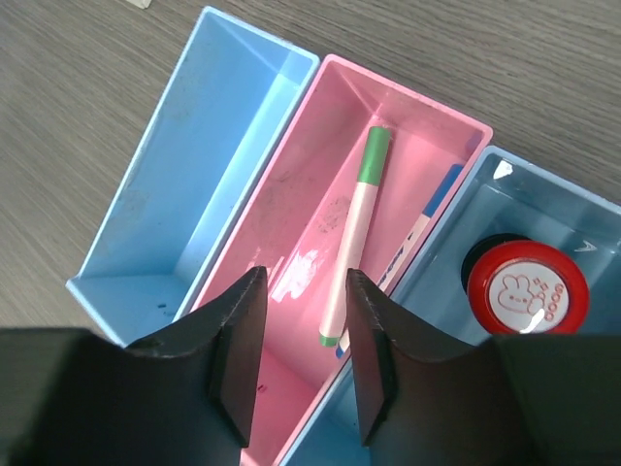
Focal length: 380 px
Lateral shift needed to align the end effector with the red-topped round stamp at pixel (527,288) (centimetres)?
It's 7.1 centimetres to the right.
